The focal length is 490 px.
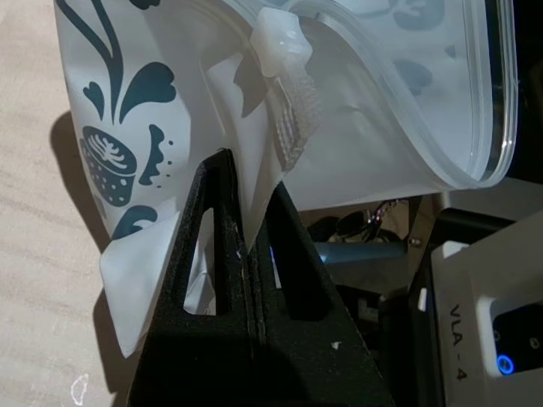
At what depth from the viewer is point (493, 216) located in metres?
0.507

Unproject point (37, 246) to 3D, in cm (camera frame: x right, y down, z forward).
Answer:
(-8.6, 1.6, 17.1)

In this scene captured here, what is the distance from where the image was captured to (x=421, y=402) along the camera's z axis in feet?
1.523

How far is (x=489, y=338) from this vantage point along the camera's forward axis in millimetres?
413

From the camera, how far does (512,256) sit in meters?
0.398

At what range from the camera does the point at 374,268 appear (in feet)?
2.672

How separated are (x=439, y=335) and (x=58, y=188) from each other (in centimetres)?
37.9

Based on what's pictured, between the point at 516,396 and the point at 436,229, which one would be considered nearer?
the point at 516,396

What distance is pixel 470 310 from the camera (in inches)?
16.94

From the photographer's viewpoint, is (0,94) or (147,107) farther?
(0,94)

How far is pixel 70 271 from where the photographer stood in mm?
172

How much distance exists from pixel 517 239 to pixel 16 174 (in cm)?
35.6

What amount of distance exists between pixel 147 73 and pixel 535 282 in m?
0.354

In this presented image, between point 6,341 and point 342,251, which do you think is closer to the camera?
point 6,341

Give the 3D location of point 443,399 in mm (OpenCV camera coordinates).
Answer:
(139, 162, 439)

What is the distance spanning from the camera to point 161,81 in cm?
12.0

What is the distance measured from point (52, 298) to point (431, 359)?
0.382 metres
